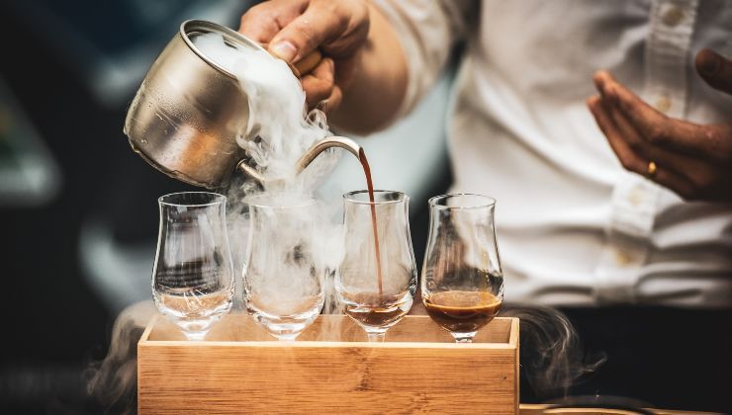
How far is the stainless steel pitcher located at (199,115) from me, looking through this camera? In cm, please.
The stainless steel pitcher located at (199,115) sits about 93.9 cm away.
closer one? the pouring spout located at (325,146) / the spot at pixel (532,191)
That would be the pouring spout located at (325,146).
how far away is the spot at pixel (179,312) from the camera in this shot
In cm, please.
Looks like 94.0 cm.
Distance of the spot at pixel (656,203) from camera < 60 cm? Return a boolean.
false
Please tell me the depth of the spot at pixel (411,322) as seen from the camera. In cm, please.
Somewhere near 99.6 cm.
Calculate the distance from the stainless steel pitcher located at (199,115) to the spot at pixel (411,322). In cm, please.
That's roughly 24.9 cm.
